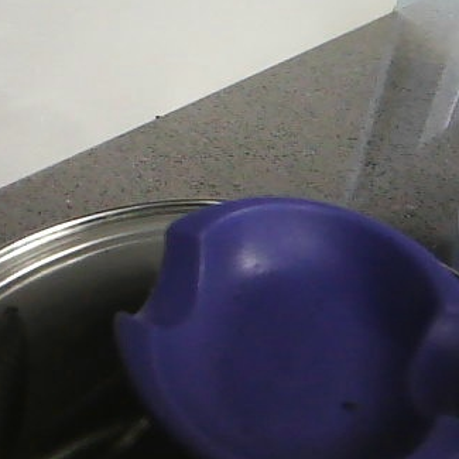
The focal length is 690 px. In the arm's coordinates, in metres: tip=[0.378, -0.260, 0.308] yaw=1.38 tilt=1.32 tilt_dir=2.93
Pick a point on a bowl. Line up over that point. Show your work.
Bowl: pixel (294, 348)
Spot straight below the gripper: (252, 367)
Error right in the image ≈ 0.007 m
Error up in the image ≈ 0.005 m
Image right, in the arm's axes = (cos(yaw), sin(yaw)) = (cos(1.38), sin(1.38)) = (0.190, 0.982)
Image up, in the arm's axes = (-sin(yaw), cos(yaw)) = (-0.982, 0.190)
Move = error right · image right + error up · image up = 0.007 · (0.190, 0.982) + 0.005 · (-0.982, 0.190) = (-0.004, 0.008) m
Target = tip + move = (0.378, -0.260) + (-0.004, 0.008) = (0.374, -0.252) m
Length of the move = √((-0.004)² + 0.008²) = 0.009 m
Lined up already (within 0.02 m)? 0.009 < 0.02, so yes
